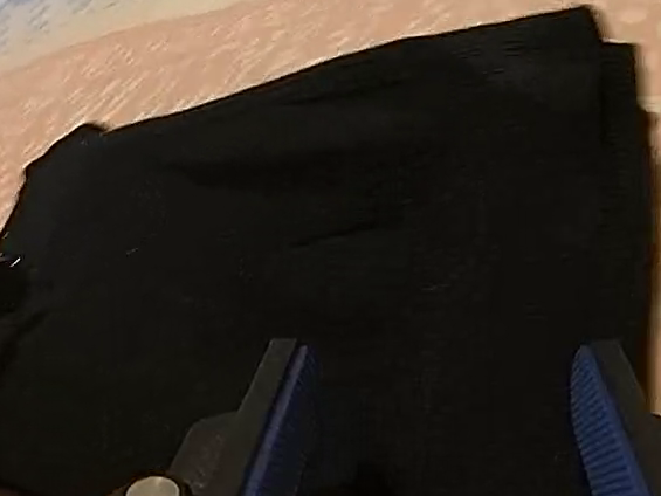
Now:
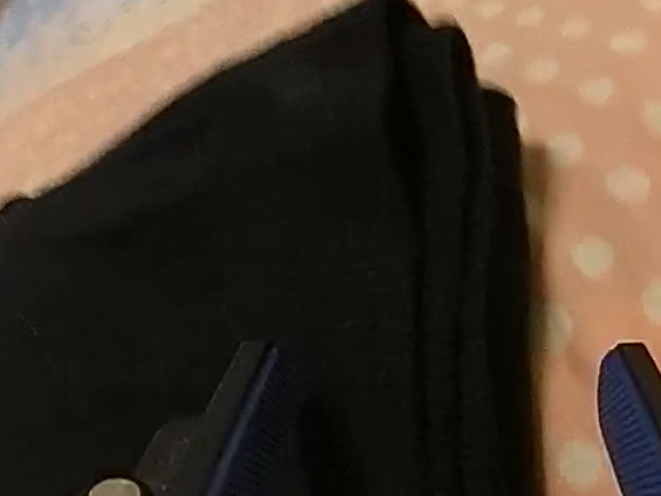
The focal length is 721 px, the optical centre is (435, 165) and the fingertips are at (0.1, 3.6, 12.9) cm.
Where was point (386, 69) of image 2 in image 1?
[598, 70]
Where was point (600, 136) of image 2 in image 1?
out of view
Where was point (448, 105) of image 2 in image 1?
[627, 111]
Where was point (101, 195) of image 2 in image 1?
[201, 136]
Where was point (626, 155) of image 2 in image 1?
out of view
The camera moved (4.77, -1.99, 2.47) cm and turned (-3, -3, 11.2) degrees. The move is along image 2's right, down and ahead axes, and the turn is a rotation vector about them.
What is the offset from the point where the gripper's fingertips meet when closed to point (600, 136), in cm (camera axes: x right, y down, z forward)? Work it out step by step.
Same point in image 1: out of view, so can't triangulate
Depth by eye ≈ 16.9 cm
Right of the camera = (x − centre x) × depth ÷ focal length = (600 − 435) × 16.9 ÷ 721 = 3.9 cm
Down from the camera = (y − centre y) × depth ÷ focal length = (136 − 165) × 16.9 ÷ 721 = -0.7 cm
From the fingertips = (right, down, depth) − fingertips = (3.9, -0.7, 16.9) − (0.1, 3.6, 12.9) = (3.8, -4.3, 4.0) cm
Would closing now pinch that exact spot? no
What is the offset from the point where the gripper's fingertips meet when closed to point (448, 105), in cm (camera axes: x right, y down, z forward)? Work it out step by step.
Same point in image 1: (627, 111)
Lens distortion: small
Corrected for the turn = (627, 111) rotated by (3, 3, -11.2) degrees = (651, 31)
Parallax in x = 651 − 448 = 203 px
Pixels from centre = 651 − 435 = 216 px
Depth = (focal length × move right − pixels from centre × move ahead) ÷ parallax = (721 × 4.77 − 216 × 2.47) ÷ 203 = (3439.17 − 533.52) ÷ 203 = 2905.65 ÷ 203 = 14.3 cm
Right of the camera = (x − centre x) × depth ÷ focal length = (448 − 435) × 14.3 ÷ 721 = 0.3 cm
Down from the camera = (y − centre y) × depth ÷ focal length = (105 − 165) × 14.3 ÷ 721 = -1.2 cm
From the fingertips = (right, down, depth) − fingertips = (0.3, -1.2, 14.3) − (0.1, 3.6, 12.9) = (0.2, -4.8, 1.4) cm
Would closing now pinch that exact spot? no
